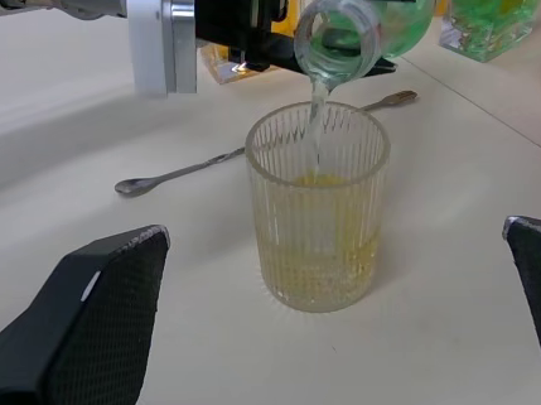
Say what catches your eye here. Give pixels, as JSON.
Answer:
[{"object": "glass", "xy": [319, 217]}]

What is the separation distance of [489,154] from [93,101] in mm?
329

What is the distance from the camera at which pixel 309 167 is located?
10.70 inches

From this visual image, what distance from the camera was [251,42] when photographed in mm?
255

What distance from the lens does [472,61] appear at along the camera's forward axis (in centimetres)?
45.5

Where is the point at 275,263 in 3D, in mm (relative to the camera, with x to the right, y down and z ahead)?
(3, 31, 257)

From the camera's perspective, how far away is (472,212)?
0.317 m

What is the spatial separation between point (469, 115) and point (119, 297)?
0.375 m

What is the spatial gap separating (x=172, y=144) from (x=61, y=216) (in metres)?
0.098

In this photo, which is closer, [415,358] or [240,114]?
[415,358]

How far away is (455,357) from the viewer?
0.808 feet

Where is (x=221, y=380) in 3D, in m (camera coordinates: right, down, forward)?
(-0.024, 0.088, 0.246)

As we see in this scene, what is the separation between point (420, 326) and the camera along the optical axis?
261mm

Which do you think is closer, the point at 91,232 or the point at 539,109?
the point at 91,232

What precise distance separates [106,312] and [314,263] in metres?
0.174

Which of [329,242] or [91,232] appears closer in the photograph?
[329,242]

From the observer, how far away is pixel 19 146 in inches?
15.47

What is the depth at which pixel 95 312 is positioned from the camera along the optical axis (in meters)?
0.070
